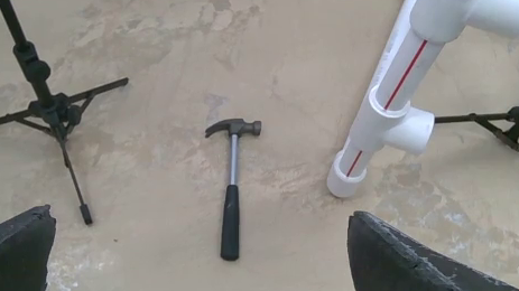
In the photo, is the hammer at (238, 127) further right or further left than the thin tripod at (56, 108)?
right

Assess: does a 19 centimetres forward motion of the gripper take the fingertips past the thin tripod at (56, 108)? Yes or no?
no

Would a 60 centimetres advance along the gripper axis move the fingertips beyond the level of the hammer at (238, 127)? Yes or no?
yes

